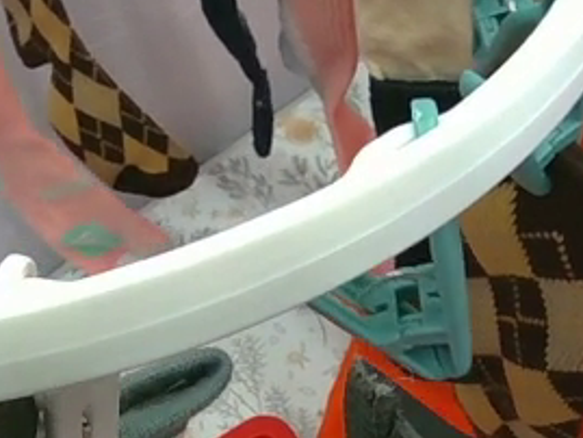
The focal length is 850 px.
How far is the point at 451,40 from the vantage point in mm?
324

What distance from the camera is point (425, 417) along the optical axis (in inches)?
4.60

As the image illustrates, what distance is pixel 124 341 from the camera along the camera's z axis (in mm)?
113

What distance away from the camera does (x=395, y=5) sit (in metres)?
0.318

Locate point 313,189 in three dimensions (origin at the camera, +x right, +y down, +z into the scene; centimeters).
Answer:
(1.6, -2.3, 71.5)

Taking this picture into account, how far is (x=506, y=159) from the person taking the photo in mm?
134

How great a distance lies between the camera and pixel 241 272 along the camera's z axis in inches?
4.54

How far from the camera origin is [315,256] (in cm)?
11.9

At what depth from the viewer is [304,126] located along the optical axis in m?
0.762

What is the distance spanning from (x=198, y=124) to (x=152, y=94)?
0.200 ft

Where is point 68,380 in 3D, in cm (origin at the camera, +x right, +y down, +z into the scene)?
(-3.0, 2.2, 11.3)

